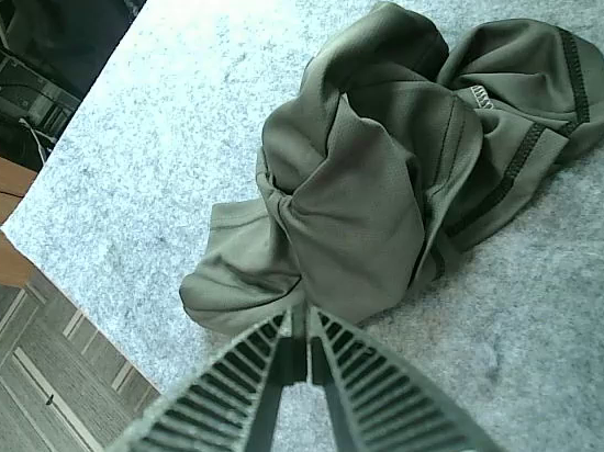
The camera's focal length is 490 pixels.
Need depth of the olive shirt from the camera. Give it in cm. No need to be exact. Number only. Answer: 24
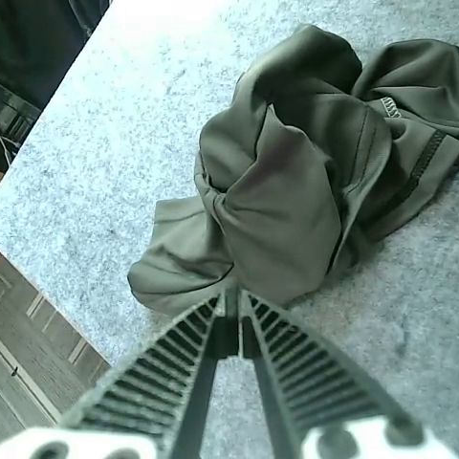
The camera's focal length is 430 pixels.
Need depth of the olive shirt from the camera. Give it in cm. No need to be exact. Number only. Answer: 24
